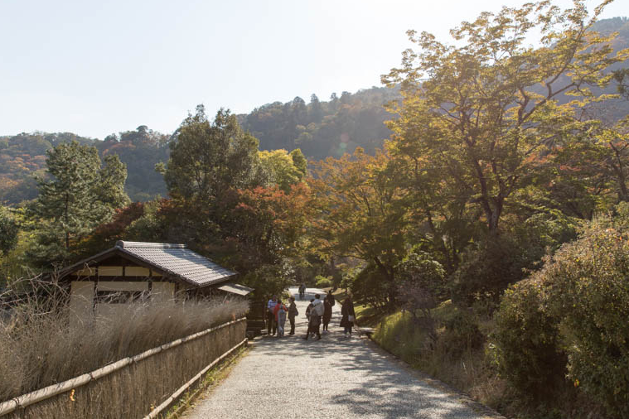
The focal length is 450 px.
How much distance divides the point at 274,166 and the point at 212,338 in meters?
35.6

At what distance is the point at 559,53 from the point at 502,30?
185cm

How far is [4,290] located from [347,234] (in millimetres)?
16797

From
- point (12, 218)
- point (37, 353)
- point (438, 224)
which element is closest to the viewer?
point (37, 353)

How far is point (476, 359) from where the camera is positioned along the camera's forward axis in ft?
31.2

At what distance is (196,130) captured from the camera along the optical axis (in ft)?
100

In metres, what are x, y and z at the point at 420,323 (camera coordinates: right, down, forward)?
(2.95, 3.17, 12.43)

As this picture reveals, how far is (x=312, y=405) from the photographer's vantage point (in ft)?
22.6

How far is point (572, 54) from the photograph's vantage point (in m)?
13.7

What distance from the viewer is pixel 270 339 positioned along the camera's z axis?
1781 centimetres

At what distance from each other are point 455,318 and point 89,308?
8345 millimetres

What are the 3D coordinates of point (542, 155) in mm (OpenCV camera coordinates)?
(9879, -2349, 19425)

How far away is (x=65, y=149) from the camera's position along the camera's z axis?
34842 millimetres

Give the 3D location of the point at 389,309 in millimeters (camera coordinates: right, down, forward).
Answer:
(3703, 4958, 22221)

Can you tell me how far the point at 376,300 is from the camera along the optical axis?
80.6 ft

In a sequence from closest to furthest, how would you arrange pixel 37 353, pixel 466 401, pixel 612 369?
pixel 37 353, pixel 612 369, pixel 466 401

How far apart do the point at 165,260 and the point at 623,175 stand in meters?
20.4

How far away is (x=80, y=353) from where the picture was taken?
4377mm

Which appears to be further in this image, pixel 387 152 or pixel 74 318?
pixel 387 152

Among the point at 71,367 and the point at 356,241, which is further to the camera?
the point at 356,241

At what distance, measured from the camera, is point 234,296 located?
16.3m

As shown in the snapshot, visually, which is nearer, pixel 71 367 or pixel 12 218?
pixel 71 367

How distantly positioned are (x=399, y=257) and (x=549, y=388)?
51.5 feet
